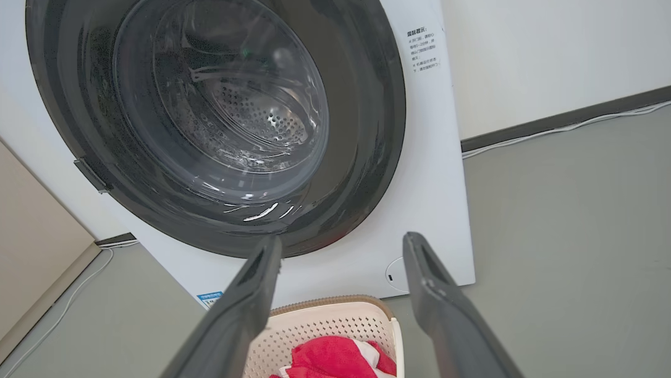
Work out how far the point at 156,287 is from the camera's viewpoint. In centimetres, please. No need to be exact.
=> ~104 centimetres.
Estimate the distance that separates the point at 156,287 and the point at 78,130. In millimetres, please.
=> ~762 millimetres.
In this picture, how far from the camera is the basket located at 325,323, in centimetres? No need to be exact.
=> ~53 centimetres.
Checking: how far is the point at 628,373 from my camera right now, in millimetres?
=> ~392 millimetres.
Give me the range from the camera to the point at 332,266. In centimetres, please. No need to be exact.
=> ~59 centimetres.
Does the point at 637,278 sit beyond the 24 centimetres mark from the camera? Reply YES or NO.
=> YES.
